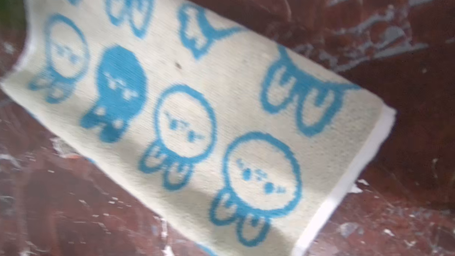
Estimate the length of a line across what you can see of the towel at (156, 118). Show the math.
Actual span: about 12.3 cm
Opposite edges: (115, 181), (223, 18)
Apparent span = sqrt((223 - 115)^2 + (181 - 18)^2) = 196 px
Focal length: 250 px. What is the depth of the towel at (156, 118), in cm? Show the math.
Depth = focal length * actual span / apparent span = 250 * 12.3 / 196 = 15.7 cm
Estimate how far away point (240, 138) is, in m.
0.145
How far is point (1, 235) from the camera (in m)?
0.321
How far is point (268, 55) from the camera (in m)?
0.126
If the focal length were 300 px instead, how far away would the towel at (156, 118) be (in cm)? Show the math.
Depth = focal length * actual span / apparent span = 300 * 12.3 / 196 = 18.8 cm
